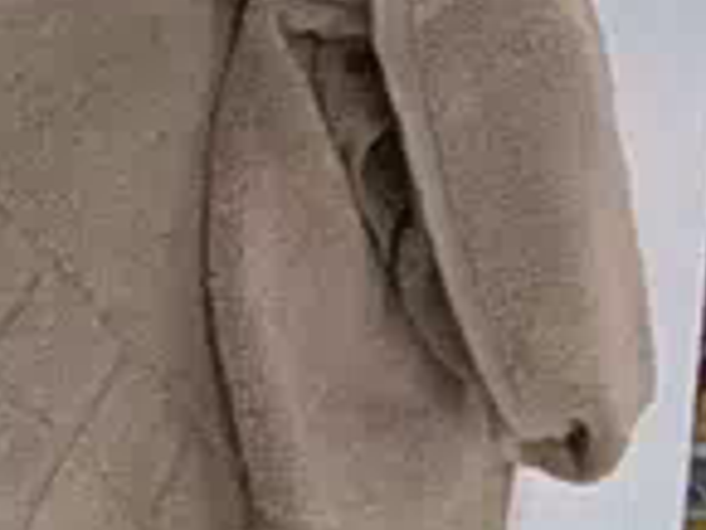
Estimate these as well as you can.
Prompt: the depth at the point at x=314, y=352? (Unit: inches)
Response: 12.2 inches

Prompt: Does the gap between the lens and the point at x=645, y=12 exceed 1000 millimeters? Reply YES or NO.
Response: NO

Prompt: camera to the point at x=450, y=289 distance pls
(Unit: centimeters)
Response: 31.4 centimeters

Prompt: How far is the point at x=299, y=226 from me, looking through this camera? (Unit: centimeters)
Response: 30.5 centimeters

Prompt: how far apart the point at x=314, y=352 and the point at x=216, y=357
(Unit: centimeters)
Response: 3.6 centimeters

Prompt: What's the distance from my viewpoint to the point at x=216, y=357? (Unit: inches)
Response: 11.2 inches

